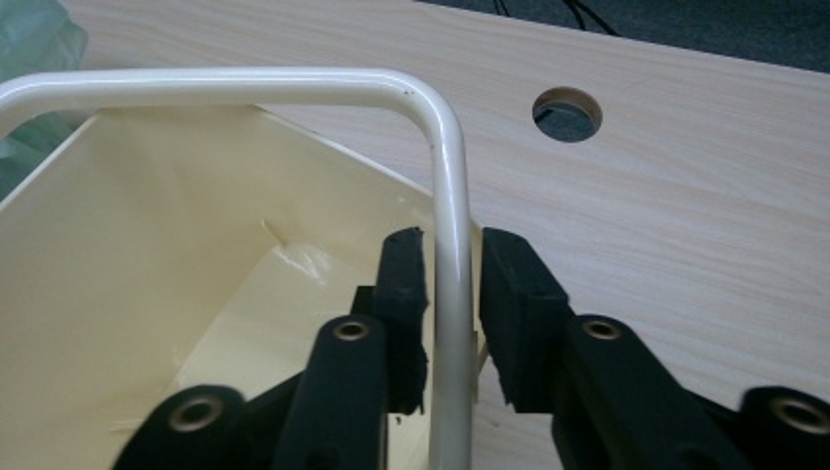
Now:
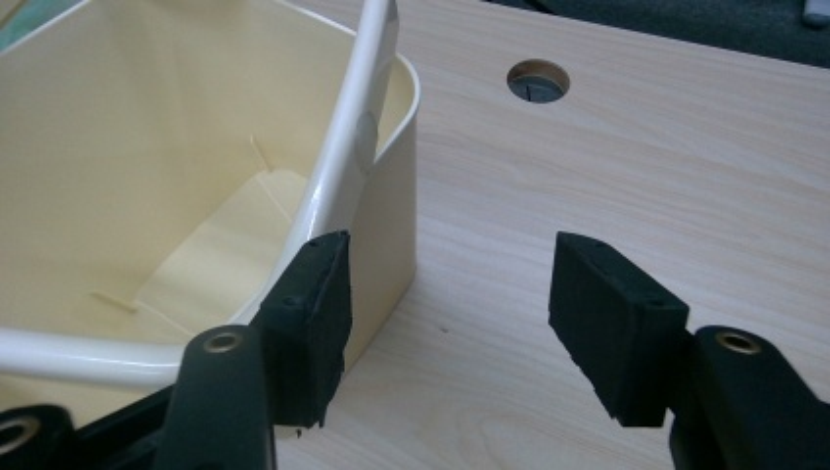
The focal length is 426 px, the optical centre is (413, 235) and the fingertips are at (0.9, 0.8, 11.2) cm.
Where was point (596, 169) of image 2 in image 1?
[639, 221]
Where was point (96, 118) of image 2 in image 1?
[91, 248]
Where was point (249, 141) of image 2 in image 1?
[260, 225]
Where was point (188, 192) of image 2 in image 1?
[200, 289]
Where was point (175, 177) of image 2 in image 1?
[184, 278]
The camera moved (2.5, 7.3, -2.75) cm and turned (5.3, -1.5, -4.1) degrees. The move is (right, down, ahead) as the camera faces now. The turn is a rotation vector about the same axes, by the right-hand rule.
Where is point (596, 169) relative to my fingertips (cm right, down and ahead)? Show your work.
Same point in image 1: (639, 221)
Lens distortion: small
Corrected for the turn = (639, 221) rotated by (-5.3, 1.5, 4.1) degrees = (653, 277)
Disparity in y = 277 − 169 = 108 px
Pixels from centre = 277 − 235 = 42 px
Depth = (focal length × move down − pixels from centre × move ahead) / disparity = (426 × 7.3 − 42 × (-2.75)) / 108 = (3109.8 − (-115.5)) / 108 = 3225.3 / 108 = 29.9 cm
Right of the camera = (x − centre x) × depth / focal length = (596 − 413) × 29.9 / 426 = 12.8 cm
Down from the camera = (y − centre y) × depth / focal length = (169 − 235) × 29.9 / 426 = -4.6 cm
Offset = (right, down, depth) − fingertips = (12.8, -4.6, 29.9) − (0.9, 0.8, 11.2) = (11.9, -5.4, 18.7) cm
Between the fingers? no
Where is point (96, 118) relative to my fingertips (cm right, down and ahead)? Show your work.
Same point in image 1: (91, 248)
Lens distortion: small
Corrected for the turn = (91, 248) rotated by (-5.3, 1.5, 4.1) degrees = (105, 265)
Disparity in y = 265 − 118 = 147 px
Pixels from centre = 265 − 235 = 30 px
Depth = (focal length × move down − pixels from centre × move ahead) / disparity = (426 × 7.3 − 30 × (-2.75)) / 147 = (3109.8 − (-82.5)) / 147 = 3192.3 / 147 = 21.7 cm
Right of the camera ≈ -16.3 cm
Down from the camera ≈ -6.1 cm
Offset = (right, down, depth) − fingertips = (-16.3, -6.1, 21.7) − (0.9, 0.8, 11.2) = (-17.2, -6.9, 10.5) cm
Between the fingers? no
